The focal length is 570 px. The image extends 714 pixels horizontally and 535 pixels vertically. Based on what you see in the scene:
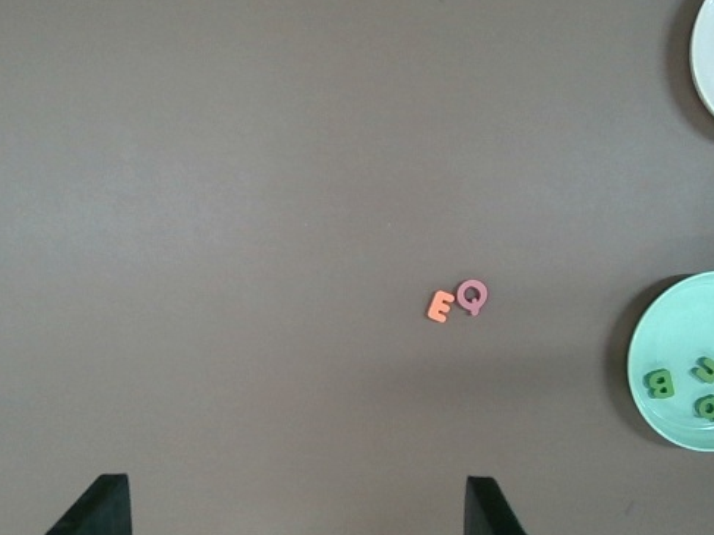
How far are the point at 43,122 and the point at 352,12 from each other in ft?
1.138

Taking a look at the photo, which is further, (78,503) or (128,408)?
(128,408)

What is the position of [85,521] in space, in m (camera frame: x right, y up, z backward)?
(-0.060, -0.056, -0.119)

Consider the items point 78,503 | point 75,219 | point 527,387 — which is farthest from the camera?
point 527,387

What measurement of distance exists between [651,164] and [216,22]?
49.3 cm

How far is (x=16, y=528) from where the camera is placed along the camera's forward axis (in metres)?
0.604

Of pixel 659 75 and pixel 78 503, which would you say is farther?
pixel 659 75

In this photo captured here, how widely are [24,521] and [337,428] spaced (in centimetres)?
36.7

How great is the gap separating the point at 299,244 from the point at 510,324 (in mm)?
249

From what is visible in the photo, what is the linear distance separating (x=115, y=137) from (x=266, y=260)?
0.206 metres

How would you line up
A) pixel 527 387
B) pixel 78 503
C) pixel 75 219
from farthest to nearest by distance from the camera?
pixel 527 387 → pixel 75 219 → pixel 78 503

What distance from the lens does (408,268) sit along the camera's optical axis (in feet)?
2.044

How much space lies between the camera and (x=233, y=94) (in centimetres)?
60.4

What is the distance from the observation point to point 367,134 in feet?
2.018

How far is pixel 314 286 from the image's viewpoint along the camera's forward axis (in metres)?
0.617

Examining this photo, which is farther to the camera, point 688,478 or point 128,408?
point 688,478

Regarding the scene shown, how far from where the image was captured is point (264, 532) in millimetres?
623

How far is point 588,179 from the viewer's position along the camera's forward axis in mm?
633

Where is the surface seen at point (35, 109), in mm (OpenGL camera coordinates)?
(-339, 167, -590)

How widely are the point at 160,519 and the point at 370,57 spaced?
0.557 metres

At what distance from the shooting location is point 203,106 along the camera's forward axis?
602mm

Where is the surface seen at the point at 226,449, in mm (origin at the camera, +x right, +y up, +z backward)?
(-145, -202, -617)

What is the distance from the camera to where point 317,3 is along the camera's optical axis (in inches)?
23.89
